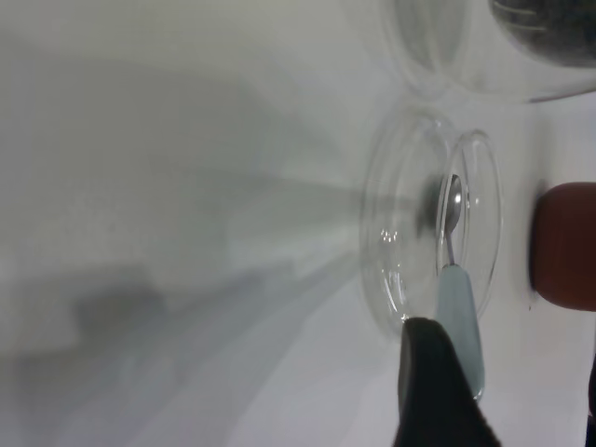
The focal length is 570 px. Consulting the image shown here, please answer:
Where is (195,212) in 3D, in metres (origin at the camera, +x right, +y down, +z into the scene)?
(-0.023, -0.004, 0.120)

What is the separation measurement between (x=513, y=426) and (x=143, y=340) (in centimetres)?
35.6

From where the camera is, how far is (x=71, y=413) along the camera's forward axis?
9.9 cm

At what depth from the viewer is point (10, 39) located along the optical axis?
8.6 cm

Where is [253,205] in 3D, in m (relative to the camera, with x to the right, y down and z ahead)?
(-0.012, -0.006, 0.137)

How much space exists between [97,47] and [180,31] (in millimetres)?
21

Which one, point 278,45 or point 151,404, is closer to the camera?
point 151,404

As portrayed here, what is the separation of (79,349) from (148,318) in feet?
0.051

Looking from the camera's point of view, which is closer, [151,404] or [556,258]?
[151,404]

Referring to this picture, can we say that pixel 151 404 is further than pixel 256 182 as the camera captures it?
No

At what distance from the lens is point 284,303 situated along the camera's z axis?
0.151 meters

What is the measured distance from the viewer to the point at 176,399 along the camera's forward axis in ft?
0.392

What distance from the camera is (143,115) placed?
10.7cm

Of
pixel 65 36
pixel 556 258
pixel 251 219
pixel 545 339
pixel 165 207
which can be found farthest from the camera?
pixel 545 339

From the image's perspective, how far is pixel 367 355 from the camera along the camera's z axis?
0.642ft

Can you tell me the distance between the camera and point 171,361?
0.118m

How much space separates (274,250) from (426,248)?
10.6cm

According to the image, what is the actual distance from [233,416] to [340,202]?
0.229 feet

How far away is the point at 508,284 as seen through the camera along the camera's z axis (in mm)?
360

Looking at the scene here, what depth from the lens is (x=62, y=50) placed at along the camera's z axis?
9.3 cm

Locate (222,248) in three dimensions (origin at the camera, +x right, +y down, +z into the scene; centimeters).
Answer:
(-1.9, 0.4, 12.8)

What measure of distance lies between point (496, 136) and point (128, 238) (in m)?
0.252

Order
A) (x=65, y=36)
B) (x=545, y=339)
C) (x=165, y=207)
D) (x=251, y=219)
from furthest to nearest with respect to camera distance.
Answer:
1. (x=545, y=339)
2. (x=251, y=219)
3. (x=165, y=207)
4. (x=65, y=36)
